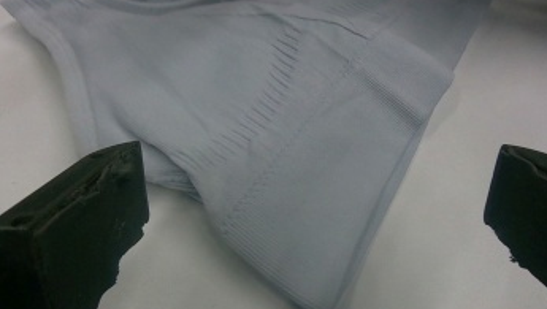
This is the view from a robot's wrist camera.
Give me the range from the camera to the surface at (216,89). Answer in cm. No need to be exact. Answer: Estimated at 19 centimeters.
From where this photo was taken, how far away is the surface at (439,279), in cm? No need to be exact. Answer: Estimated at 16 centimeters.
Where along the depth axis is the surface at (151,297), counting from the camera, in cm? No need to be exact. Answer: About 16 centimeters from the camera.
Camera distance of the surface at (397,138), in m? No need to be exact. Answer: About 0.20 meters.
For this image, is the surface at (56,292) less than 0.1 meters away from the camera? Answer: Yep
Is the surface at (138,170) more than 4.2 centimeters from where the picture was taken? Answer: Yep
